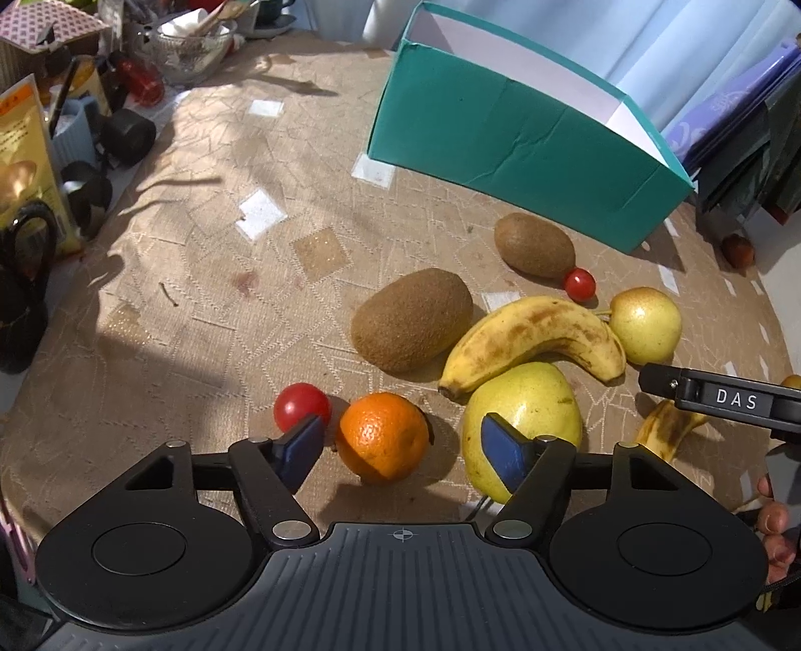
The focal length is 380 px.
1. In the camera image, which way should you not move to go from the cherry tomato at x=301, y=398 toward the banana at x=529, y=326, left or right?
Left.
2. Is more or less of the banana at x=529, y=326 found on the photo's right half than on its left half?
More.
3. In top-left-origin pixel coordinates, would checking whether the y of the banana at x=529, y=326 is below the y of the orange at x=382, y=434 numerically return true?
Yes.
